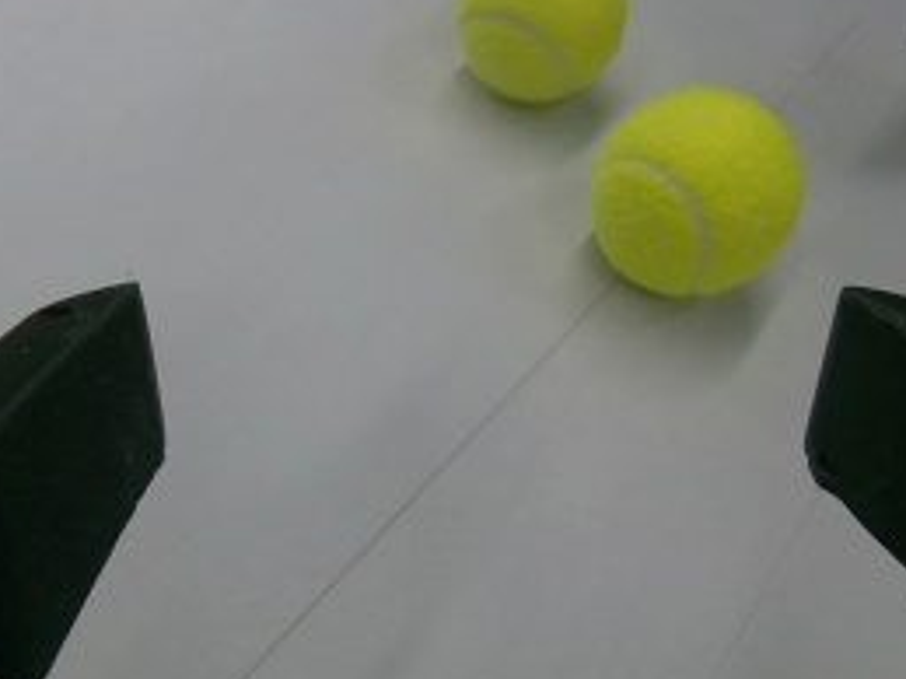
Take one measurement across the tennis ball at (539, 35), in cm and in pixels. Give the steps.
Real span ≈ 6.1 cm
Endpoints: (459, 35), (620, 35)
Span in pixels = 620 - 459 = 161 px
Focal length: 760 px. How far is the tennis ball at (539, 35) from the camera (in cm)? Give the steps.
Depth = focal length × real span / span in pixels = 760 × 6.1 / 161 = 28.8 cm
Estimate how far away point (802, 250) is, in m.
0.289
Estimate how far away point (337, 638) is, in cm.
19.2
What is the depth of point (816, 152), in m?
0.323
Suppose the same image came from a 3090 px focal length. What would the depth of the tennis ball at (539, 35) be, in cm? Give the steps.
Depth = focal length × real span / span in pixels = 3090 × 6.1 / 161 = 117.1 cm
